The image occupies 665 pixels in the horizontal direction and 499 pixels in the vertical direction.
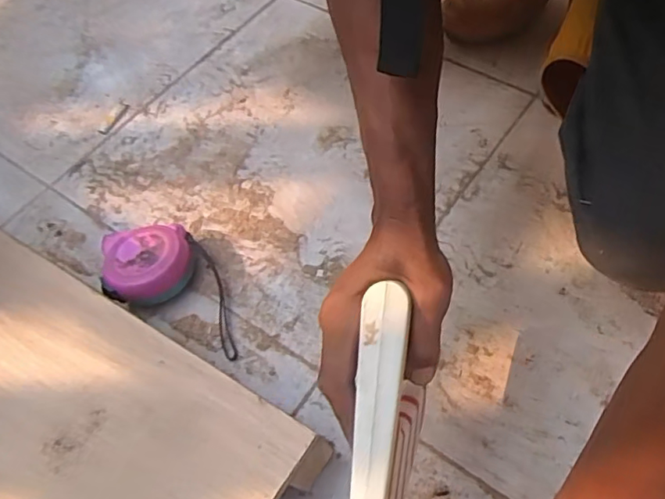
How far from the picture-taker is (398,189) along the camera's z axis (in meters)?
0.349

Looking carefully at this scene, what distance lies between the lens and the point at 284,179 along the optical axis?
0.614m

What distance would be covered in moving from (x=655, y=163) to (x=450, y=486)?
11.13 inches

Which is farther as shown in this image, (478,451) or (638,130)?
(478,451)

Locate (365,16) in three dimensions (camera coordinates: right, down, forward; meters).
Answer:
(0.026, -0.156, 0.366)

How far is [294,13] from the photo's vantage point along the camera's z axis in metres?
0.767

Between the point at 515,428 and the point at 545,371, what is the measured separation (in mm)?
57

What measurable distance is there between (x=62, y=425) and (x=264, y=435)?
0.153 meters

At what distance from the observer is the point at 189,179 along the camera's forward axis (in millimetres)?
639

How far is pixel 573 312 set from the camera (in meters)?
0.462

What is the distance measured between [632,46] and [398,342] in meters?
0.248

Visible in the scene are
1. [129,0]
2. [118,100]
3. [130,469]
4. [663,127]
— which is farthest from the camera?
[129,0]

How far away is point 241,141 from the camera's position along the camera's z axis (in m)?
0.657

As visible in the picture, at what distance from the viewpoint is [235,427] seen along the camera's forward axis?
0.401 meters

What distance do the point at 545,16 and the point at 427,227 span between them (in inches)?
19.59

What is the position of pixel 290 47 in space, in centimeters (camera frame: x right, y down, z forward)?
(-4.7, -26.4, 72.8)

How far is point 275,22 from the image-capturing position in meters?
0.769

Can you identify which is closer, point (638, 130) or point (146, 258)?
point (638, 130)

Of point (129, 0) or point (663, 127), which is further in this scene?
point (129, 0)

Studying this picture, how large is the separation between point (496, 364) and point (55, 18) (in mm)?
799

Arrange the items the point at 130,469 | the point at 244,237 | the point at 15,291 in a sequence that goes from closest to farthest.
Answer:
the point at 130,469, the point at 15,291, the point at 244,237

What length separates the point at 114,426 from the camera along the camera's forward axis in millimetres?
421

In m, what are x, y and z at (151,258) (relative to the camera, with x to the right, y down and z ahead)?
(-0.161, 0.009, 0.537)
